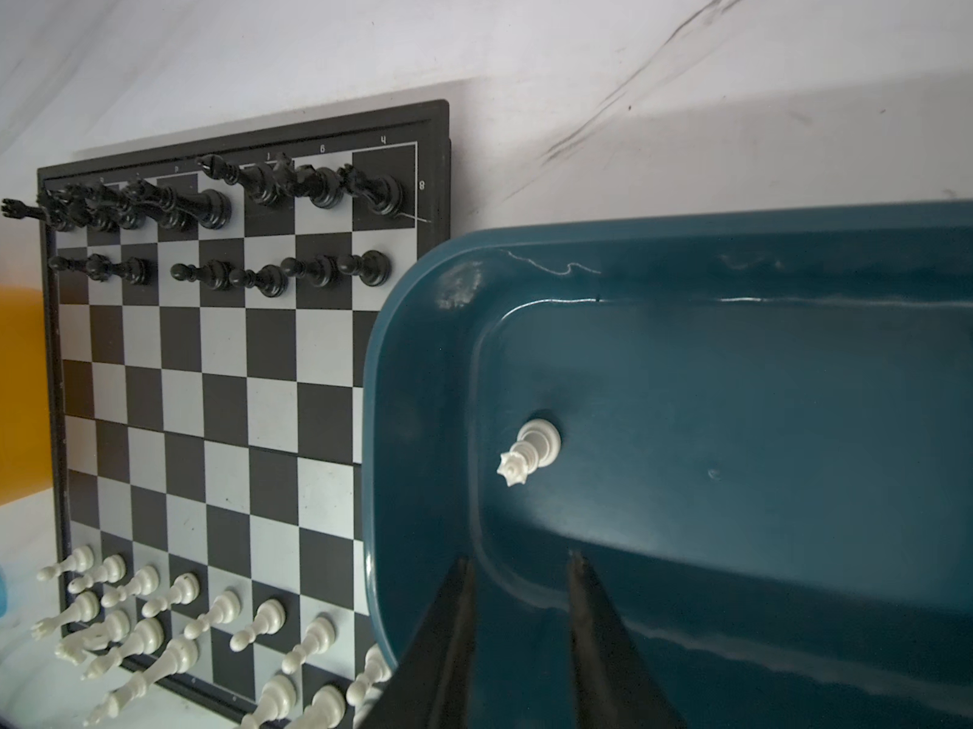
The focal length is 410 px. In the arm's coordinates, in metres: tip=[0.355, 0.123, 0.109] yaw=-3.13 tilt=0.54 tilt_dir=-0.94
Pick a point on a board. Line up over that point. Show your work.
Board: pixel (205, 393)
Going straight down, the gripper lands at: (580, 458)
Error right in the picture ≈ -0.215 m
Error up in the picture ≈ 0.020 m
Picture right, in the arm's axes = (cos(yaw), sin(yaw)) = (cos(-3.13), sin(-3.13)) = (-1.000, -0.012)
Picture up, in the arm's axes = (-sin(yaw), cos(yaw)) = (0.012, -1.000)
Move = error right × picture right + error up × picture up = -0.215 × (-1.000, -0.012) + 0.020 × (0.012, -1.000) = (0.215, -0.017) m
Target = tip + move = (0.355, 0.123) + (0.215, -0.017) = (0.570, 0.106) m
Distance to move = √(0.215² + (-0.017)²) = 0.216 m
Lined up already (within 0.02 m)? 0.216 ≥ 0.02, so no
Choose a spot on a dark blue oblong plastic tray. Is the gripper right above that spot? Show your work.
Dark blue oblong plastic tray: pixel (821, 390)
Going straight down, the gripper lands at: (580, 458)
Error right in the picture ≈ 0.090 m
Error up in the picture ≈ 0.032 m
Picture right, in the arm's axes = (cos(yaw), sin(yaw)) = (cos(-3.13), sin(-3.13)) = (-1.000, -0.012)
Picture up, in the arm's axes = (-sin(yaw), cos(yaw)) = (0.012, -1.000)
Move = error right × picture right + error up × picture up = 0.090 × (-1.000, -0.012) + 0.032 × (0.012, -1.000) = (-0.090, -0.033) m
Target = tip + move = (0.355, 0.123) + (-0.090, -0.033) = (0.265, 0.090) m
Distance to move = √((-0.090)² + (-0.033)²) = 0.096 m
Lined up (within 0.02 m)? 0.096 ≥ 0.02, so no
